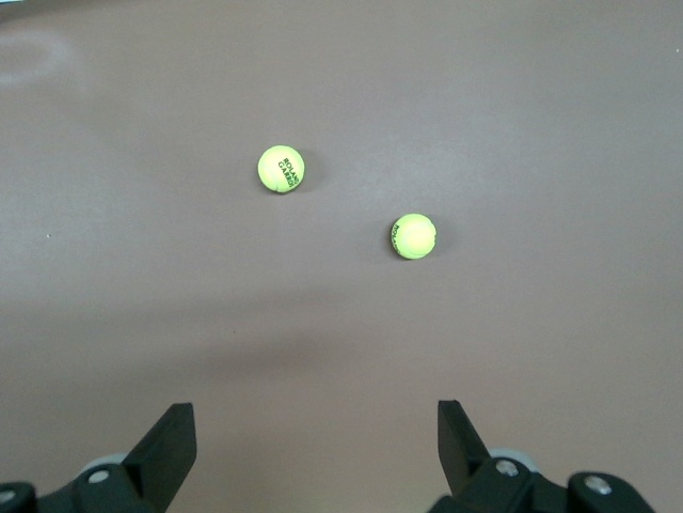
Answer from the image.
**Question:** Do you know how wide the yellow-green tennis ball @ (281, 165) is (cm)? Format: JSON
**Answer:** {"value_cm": 6.5}

